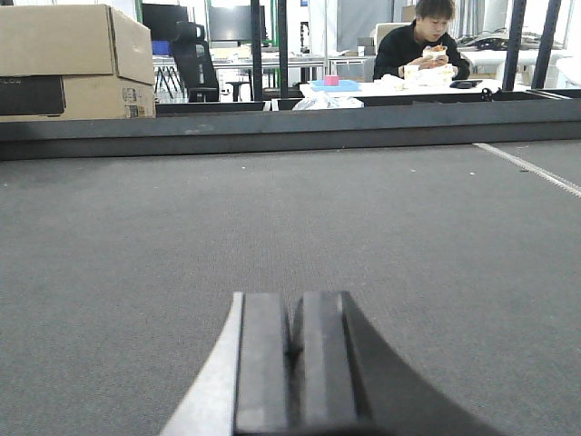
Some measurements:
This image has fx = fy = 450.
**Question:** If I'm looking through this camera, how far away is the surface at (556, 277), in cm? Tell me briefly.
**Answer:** In camera coordinates, the surface at (556, 277) has a depth of 43.5 cm.

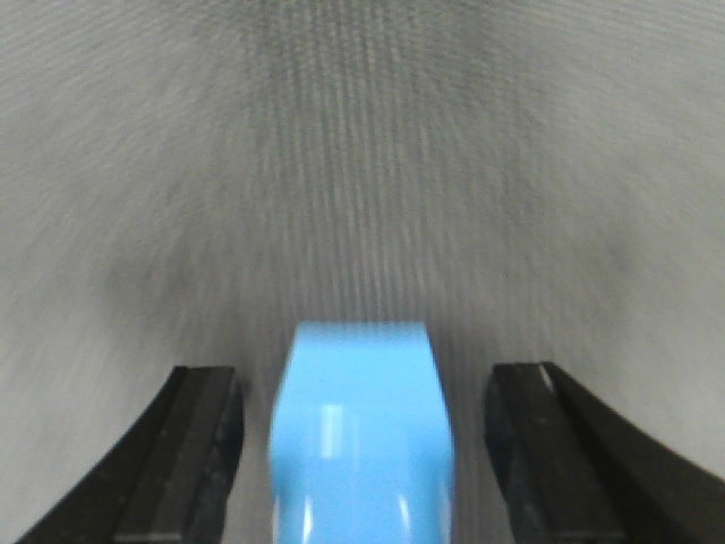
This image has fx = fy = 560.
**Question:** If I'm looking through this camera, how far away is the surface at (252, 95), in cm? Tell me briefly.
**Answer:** In camera coordinates, the surface at (252, 95) has a depth of 11.5 cm.

